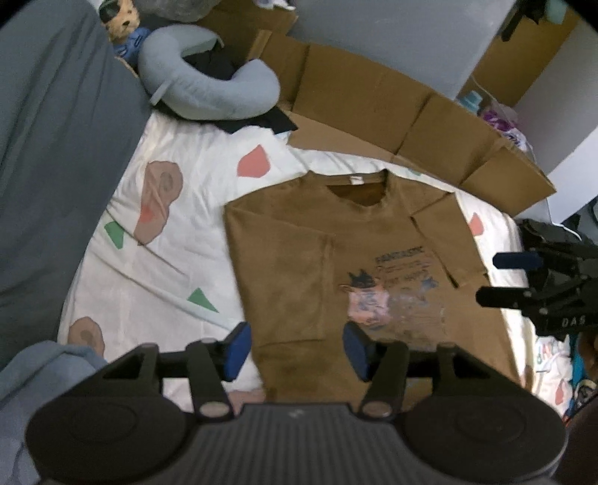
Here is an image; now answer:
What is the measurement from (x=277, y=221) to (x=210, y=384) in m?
0.404

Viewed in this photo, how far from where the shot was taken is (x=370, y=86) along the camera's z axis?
53.7 cm

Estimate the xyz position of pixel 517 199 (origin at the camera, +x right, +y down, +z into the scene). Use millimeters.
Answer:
(682, -176, 623)

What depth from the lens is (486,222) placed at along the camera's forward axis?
0.606 metres

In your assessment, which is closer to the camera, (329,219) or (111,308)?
(111,308)

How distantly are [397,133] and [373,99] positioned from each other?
4.53 inches

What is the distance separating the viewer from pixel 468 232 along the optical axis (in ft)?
1.839

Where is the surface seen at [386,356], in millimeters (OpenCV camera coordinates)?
(32, 36, 89)

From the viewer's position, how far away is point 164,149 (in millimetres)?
430

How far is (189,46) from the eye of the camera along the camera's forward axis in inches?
15.60

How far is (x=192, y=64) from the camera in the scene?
400 millimetres

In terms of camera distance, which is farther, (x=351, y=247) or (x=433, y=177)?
(x=433, y=177)

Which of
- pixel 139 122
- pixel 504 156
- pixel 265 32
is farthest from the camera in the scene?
pixel 504 156

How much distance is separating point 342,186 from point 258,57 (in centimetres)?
37.5

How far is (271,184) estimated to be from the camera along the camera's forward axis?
49.1 cm

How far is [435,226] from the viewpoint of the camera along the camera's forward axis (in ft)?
1.786

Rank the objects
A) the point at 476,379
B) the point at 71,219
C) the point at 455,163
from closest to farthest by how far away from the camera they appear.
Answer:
the point at 476,379, the point at 71,219, the point at 455,163

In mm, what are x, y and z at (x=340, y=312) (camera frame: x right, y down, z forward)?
(71, 93, 435)

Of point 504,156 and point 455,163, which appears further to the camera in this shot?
point 455,163

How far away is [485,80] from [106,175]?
1.070 metres

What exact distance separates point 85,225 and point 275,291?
1.126 ft

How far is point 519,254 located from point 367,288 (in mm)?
287

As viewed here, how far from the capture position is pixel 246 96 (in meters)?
0.446
